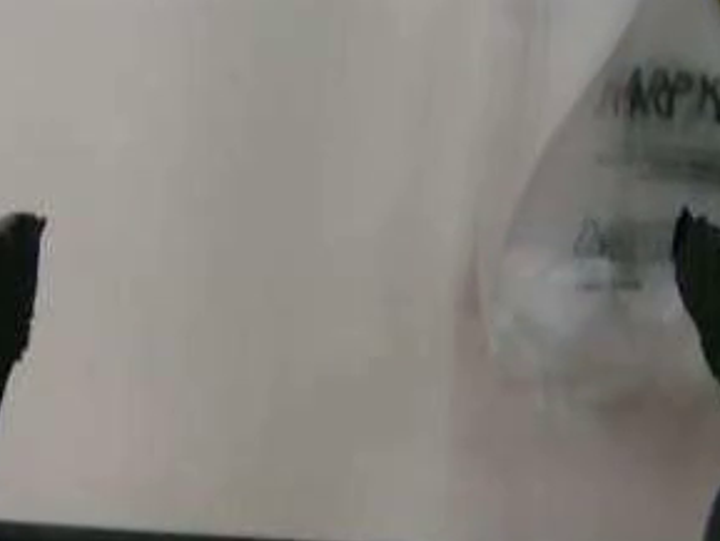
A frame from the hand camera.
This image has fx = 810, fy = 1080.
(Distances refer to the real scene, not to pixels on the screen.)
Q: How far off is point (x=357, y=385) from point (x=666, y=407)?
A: 20.1 cm
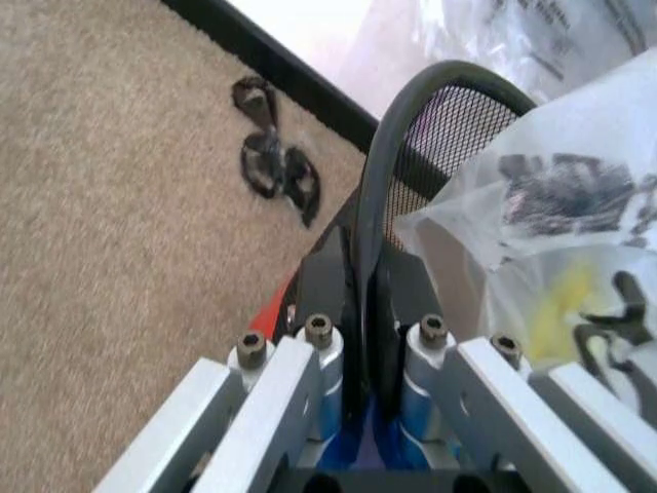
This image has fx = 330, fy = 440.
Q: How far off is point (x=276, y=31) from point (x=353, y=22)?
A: 9.7 cm
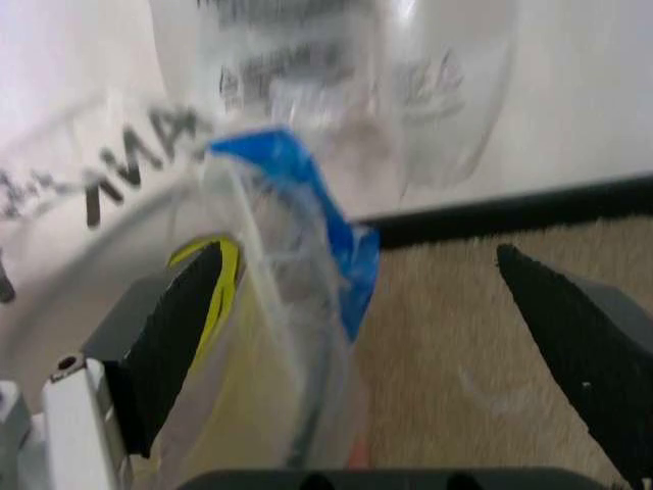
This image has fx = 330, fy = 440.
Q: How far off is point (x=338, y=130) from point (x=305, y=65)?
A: 6.4 cm
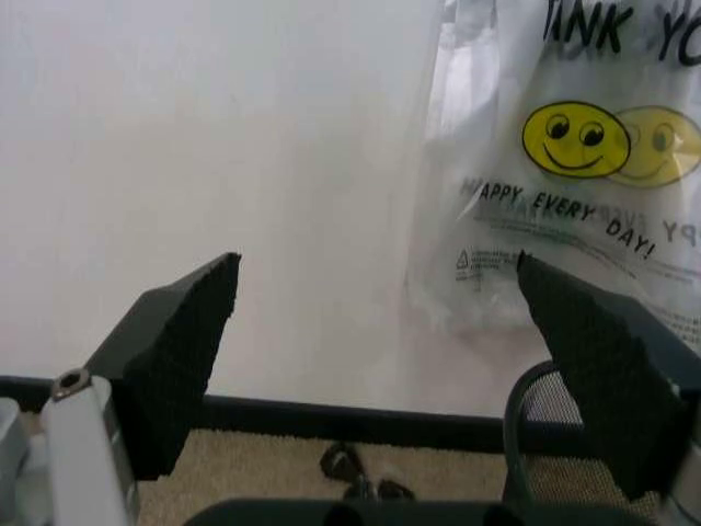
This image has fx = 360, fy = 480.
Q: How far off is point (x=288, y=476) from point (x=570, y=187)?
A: 46.3 cm
